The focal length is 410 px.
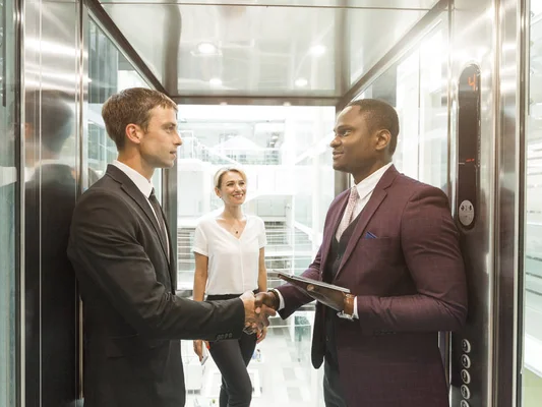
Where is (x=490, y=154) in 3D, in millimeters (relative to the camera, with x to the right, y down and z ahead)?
(705, -158, 1331)

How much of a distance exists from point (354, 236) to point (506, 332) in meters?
0.54

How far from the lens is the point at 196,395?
3.11 metres

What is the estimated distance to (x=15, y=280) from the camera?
1.13 metres

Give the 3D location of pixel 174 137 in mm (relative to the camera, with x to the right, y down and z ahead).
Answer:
(-369, -250, 1545)

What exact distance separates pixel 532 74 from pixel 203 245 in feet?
6.08

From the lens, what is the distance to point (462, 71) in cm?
149

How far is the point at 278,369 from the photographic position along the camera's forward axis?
11.0 feet

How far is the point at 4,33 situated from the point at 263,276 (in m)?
1.98

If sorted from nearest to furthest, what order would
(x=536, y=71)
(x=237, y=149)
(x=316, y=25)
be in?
1. (x=536, y=71)
2. (x=316, y=25)
3. (x=237, y=149)

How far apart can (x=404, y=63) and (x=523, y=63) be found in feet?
3.44

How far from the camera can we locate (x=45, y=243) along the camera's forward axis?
125 centimetres

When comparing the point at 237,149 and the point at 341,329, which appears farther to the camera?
the point at 237,149

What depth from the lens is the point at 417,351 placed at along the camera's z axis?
1387mm

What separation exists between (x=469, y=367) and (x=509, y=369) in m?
0.18

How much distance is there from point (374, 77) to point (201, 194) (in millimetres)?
1548

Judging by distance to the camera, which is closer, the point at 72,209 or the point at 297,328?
the point at 72,209

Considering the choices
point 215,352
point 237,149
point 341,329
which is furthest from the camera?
point 237,149

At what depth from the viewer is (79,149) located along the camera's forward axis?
1.50m

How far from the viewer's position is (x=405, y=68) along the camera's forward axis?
2229mm

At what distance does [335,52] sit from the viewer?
2.26 meters

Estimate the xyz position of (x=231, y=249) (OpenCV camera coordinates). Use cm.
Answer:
(-24, 28, 247)

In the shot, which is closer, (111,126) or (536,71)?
(536,71)
